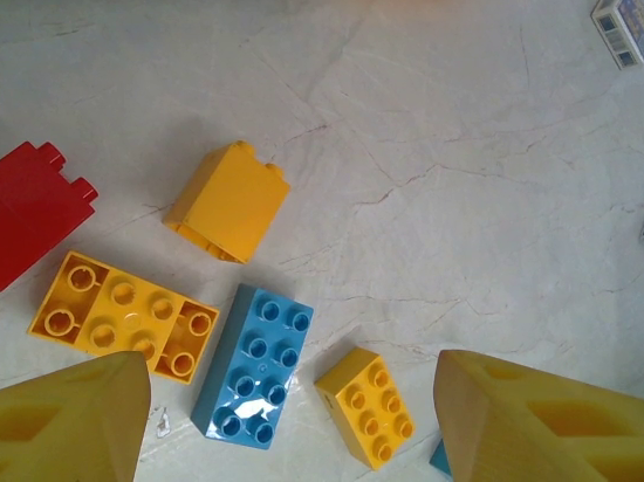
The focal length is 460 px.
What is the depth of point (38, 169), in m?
0.149
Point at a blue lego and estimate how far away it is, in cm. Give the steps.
Pixel: (238, 408)
Edges: (227, 441), (276, 295)
Span in the image = sqrt((276 - 227)^2 + (441 - 295)^2) = 154 px
Physical span ≈ 6.1 cm
Distance = focal length * physical span / span in the image = 460 * 6.1 / 154 = 18.2 cm
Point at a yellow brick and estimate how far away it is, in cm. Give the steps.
Pixel: (360, 394)
Edges: (342, 360), (392, 455)
Span in the image = sqrt((392 - 342)^2 + (455 - 360)^2) = 107 px
Physical span ≈ 5.1 cm
Distance = focal length * physical span / span in the image = 460 * 5.1 / 107 = 21.9 cm
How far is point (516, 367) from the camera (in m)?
0.079
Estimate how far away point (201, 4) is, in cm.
21.2
